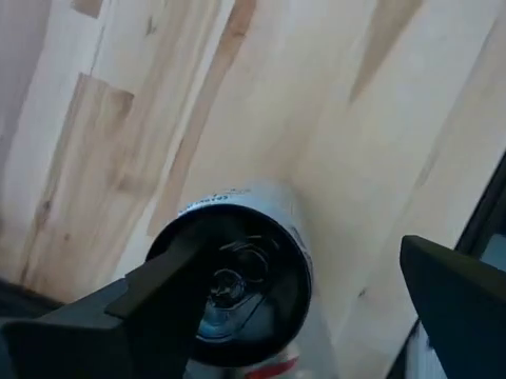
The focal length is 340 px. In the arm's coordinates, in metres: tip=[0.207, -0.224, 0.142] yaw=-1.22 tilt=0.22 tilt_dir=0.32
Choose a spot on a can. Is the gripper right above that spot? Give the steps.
Can: at (258, 304)
Spot straight below the gripper: (293, 190)
Error right in the picture: about -0.018 m
Error up in the picture: about -0.019 m
Picture right, in the arm's axes = (cos(yaw), sin(yaw)) = (cos(-1.22), sin(-1.22)) = (0.344, -0.939)
Picture up, in the arm's axes = (-sin(yaw), cos(yaw)) = (0.939, 0.344)
Move = error right * picture right + error up * picture up = -0.018 * (0.344, -0.939) + (-0.019) * (0.939, 0.344) = (-0.024, 0.010) m
Goal = tip + move = (0.207, -0.224) + (-0.024, 0.010) = (0.183, -0.214) m
Distance to move = sqrt((-0.024)^2 + 0.010^2) = 0.026 m
Lined up (within 0.02 m)? 0.026 >= 0.02, so no
